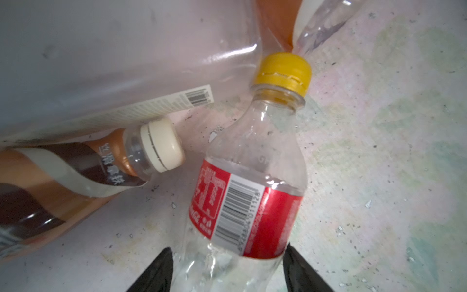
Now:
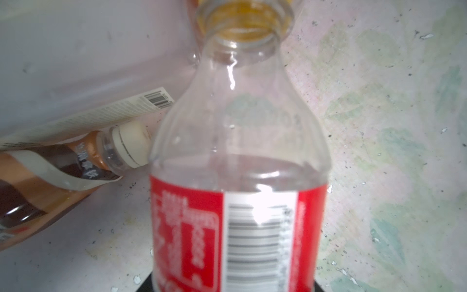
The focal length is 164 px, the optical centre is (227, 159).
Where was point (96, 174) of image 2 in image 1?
[122, 180]
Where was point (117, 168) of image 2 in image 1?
[144, 173]
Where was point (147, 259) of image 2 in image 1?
hidden
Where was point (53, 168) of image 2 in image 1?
[73, 171]
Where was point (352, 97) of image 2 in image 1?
[405, 104]
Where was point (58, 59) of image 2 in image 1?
[87, 42]
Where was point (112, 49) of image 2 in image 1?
[155, 33]
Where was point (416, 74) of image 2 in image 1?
out of view
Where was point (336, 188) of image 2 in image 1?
[376, 203]
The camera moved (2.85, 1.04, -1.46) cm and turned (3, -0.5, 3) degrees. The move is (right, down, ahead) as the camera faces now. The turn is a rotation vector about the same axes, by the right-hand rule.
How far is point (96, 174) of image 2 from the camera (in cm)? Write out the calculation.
In image 1: (122, 180)
Lens distortion: small
Without the rotation = (122, 180) rotated by (-3, 0.5, -3) degrees = (125, 194)
Parallax in x = 125 - 96 = 29 px
Pixels from centre = 125 - 227 = -102 px
Depth = (focal length * move right - pixels from centre * move ahead) / parallax = (164 * 2.85 - (-102) * (-1.46)) / 29 = (467.4 - 148.92) / 29 = 318.48 / 29 = 11.0 cm
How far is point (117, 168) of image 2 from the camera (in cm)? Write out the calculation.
In image 1: (144, 173)
Lens distortion: small
Without the rotation = (144, 173) rotated by (-3, 0.5, -3) degrees = (146, 186)
Parallax in x = 146 - 117 = 29 px
Pixels from centre = 146 - 227 = -81 px
Depth = (focal length * move right - pixels from centre * move ahead) / parallax = (164 * 2.85 - (-81) * (-1.46)) / 29 = (467.4 - 118.26) / 29 = 349.14 / 29 = 12.0 cm
